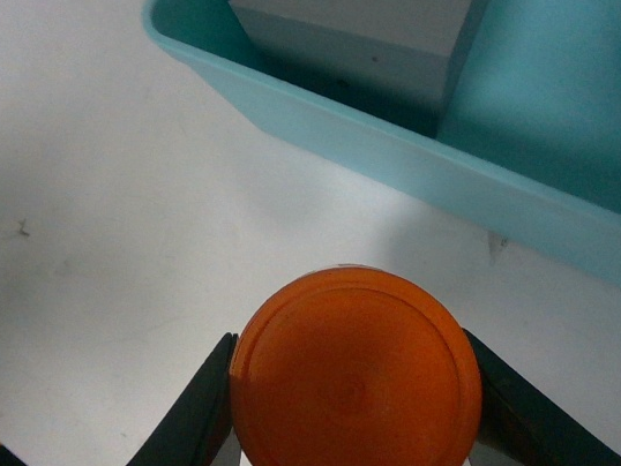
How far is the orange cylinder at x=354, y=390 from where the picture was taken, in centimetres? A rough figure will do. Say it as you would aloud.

nine centimetres

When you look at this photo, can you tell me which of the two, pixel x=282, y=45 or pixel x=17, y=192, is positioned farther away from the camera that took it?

pixel x=17, y=192

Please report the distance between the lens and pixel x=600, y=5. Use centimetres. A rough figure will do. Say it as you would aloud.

twenty-four centimetres

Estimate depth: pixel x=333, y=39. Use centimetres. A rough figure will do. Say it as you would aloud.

eighteen centimetres

